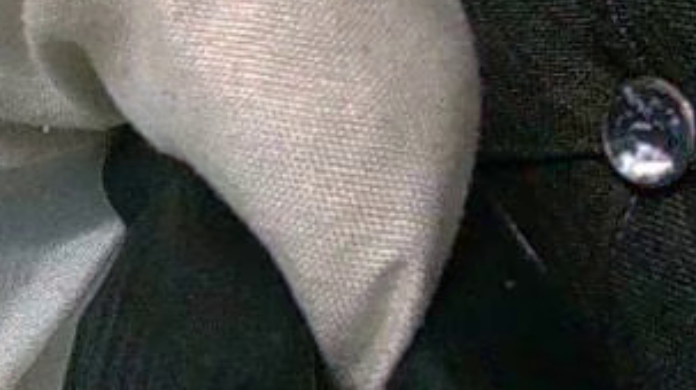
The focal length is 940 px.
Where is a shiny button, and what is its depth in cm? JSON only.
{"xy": [646, 134], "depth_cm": 11.5}
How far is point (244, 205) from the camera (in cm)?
6.3
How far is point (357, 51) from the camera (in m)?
0.06
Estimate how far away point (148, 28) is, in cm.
6.6
